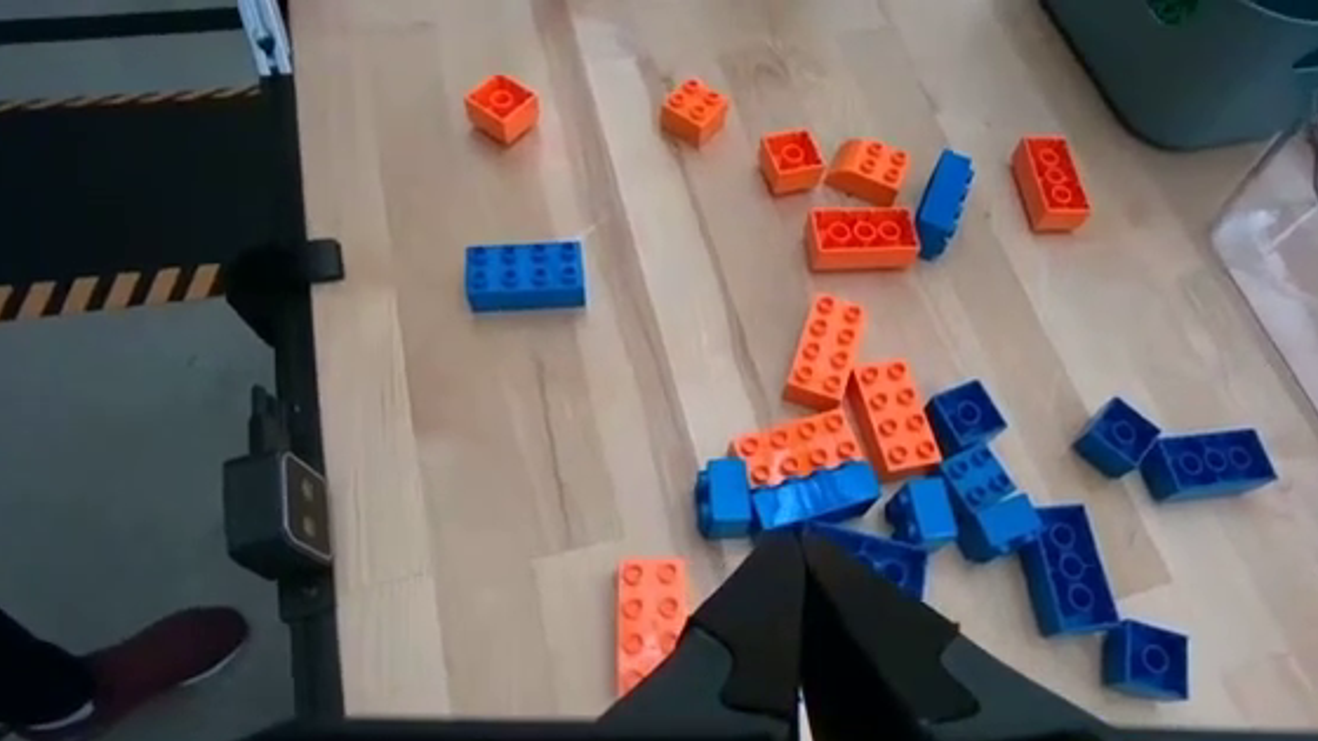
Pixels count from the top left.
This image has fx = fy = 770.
Q: I'm about to grab the long blue block at (1206, 466). How wide is it?
(A) 0.037 m
(B) 0.020 m
A: (A) 0.037 m
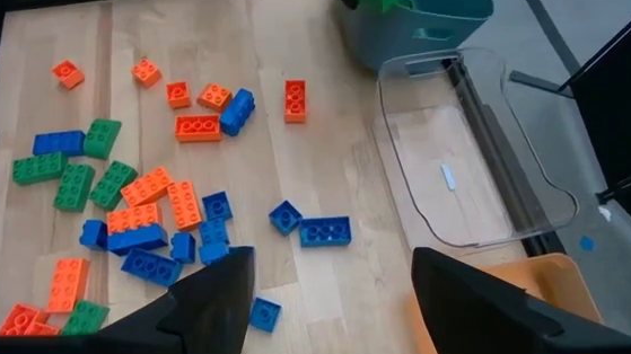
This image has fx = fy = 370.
Q: I'm about to grab the orange block at (71, 267). How wide is it?
(A) 0.036 m
(B) 0.070 m
(C) 0.050 m
(D) 0.025 m
A: (A) 0.036 m
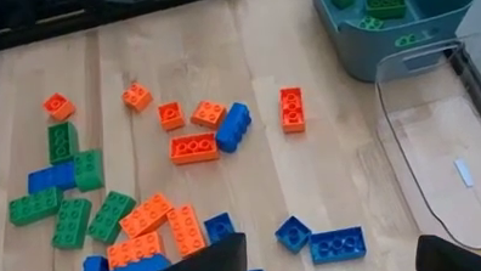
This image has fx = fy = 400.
Q: I'm about to grab the blue block at (337, 244). How wide is it?
(A) 0.019 m
(B) 0.035 m
A: (B) 0.035 m
